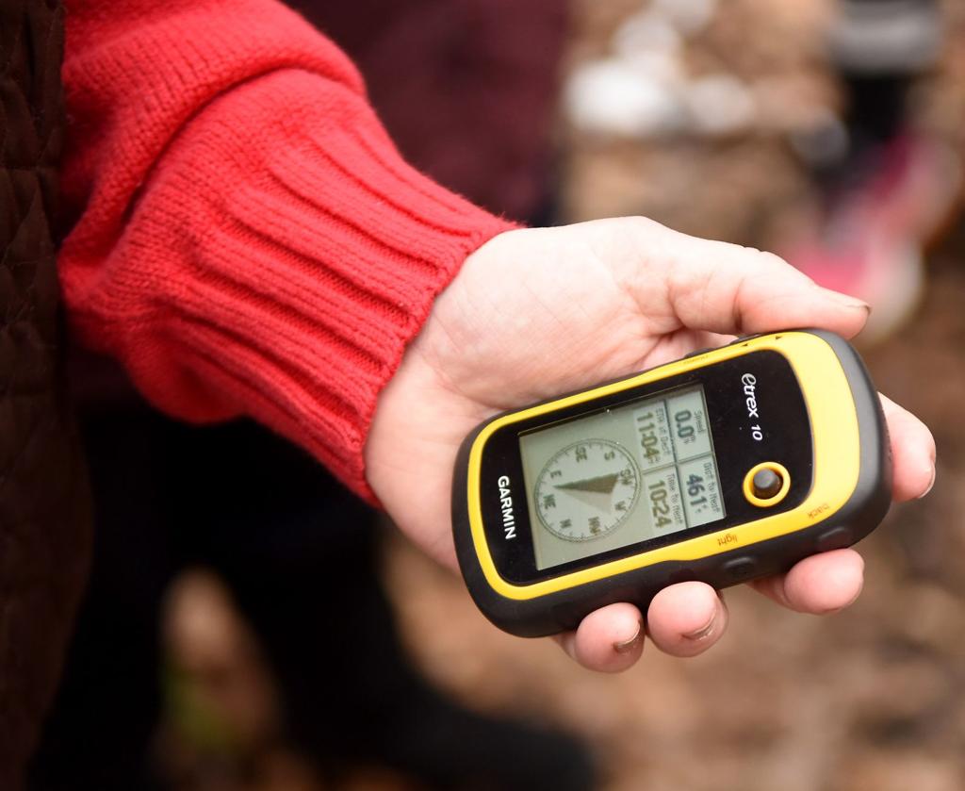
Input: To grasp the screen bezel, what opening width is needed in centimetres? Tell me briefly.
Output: 4.1 centimetres wide.
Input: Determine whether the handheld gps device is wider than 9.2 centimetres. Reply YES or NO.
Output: NO
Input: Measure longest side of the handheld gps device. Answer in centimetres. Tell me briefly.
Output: 10.0 centimetres.
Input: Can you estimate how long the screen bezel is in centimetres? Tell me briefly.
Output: 7.7 centimetres end to end.
